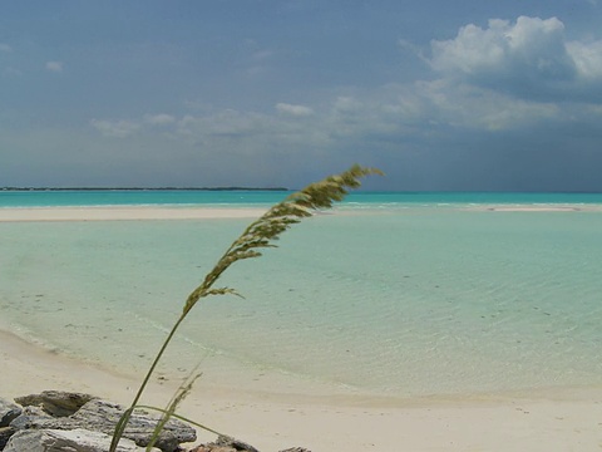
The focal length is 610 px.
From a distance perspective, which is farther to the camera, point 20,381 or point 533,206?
point 533,206

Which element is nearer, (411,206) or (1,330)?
(1,330)

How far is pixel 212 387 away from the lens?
7.24 metres

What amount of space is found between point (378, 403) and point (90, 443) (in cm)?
366

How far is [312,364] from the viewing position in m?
7.97

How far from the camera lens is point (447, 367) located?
795 cm

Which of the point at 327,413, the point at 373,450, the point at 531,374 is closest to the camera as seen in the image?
the point at 373,450

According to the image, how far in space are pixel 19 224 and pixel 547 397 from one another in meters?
32.6

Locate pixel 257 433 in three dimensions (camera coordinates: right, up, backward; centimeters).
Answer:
(-39, -189, -551)

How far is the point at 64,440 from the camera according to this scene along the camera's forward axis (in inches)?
151

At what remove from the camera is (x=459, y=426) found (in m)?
5.91

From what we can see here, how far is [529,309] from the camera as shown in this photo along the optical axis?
37.1ft

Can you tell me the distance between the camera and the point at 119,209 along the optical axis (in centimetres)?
5361

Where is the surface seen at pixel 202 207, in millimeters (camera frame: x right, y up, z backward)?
(-9714, 1794, -59690)

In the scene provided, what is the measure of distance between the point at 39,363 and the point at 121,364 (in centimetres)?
105

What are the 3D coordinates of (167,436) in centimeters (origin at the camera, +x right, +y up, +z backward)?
(-102, -161, -464)

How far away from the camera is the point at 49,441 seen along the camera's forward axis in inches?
152

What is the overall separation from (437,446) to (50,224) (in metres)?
32.5

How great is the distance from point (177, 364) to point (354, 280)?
7.01 meters

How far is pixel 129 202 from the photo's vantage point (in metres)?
74.1

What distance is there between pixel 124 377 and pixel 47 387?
95 centimetres

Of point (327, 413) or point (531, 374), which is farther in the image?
point (531, 374)

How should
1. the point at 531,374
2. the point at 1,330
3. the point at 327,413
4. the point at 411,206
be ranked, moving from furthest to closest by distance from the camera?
the point at 411,206
the point at 1,330
the point at 531,374
the point at 327,413
